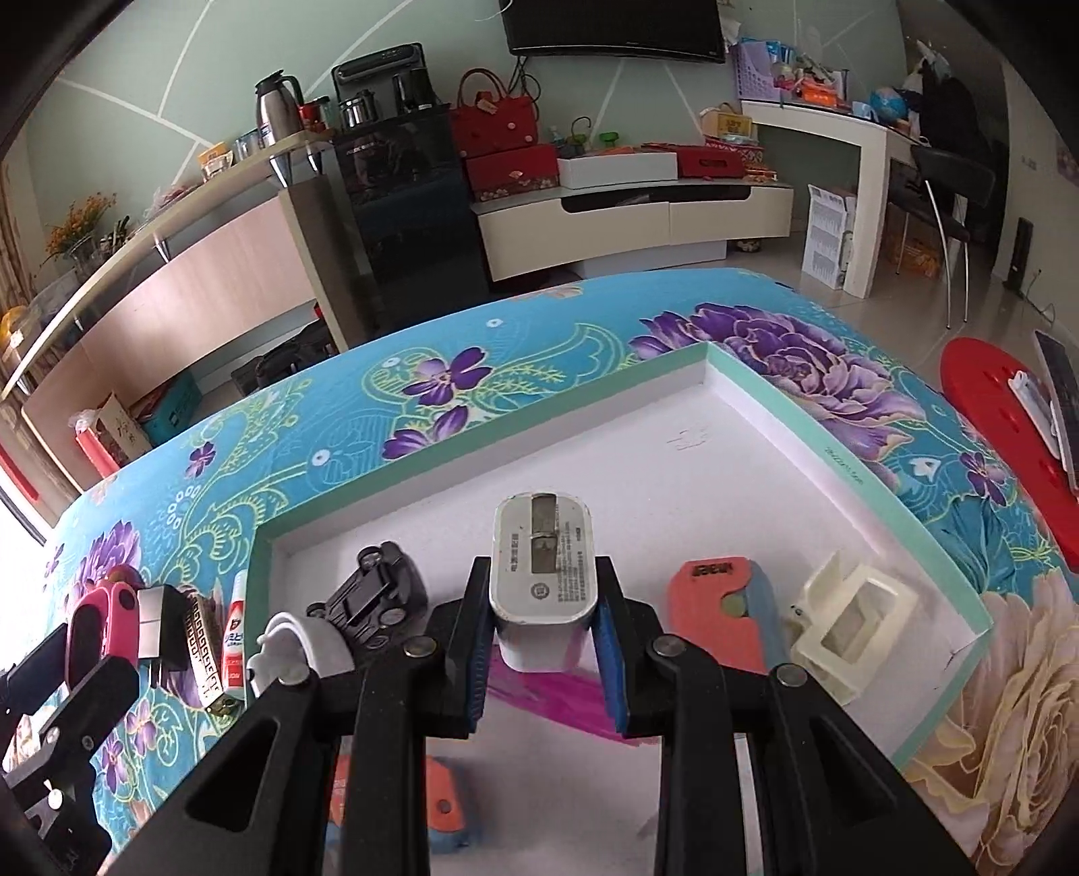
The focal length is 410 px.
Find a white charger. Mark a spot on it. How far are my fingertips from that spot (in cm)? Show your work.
Where the fingertips would meet: pixel (540, 577), depth ≈ 12.9 cm
White charger: pixel (545, 558), depth ≈ 10.6 cm
Forward = object depth - fingertip depth = 10.6 - 12.9 = -2.3 cm
Right of the fingertips ≈ 0.1 cm
Down from the fingertips ≈ -1.2 cm
Straight-line distance = √(forward² + right² + down²) = √((-2.3)² + 0.1² + (-1.2)²) = 2.6 cm
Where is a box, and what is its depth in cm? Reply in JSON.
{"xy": [624, 168], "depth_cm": 108.8}
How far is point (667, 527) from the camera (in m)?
0.185
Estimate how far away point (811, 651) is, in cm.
11.0
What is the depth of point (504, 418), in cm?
21.6
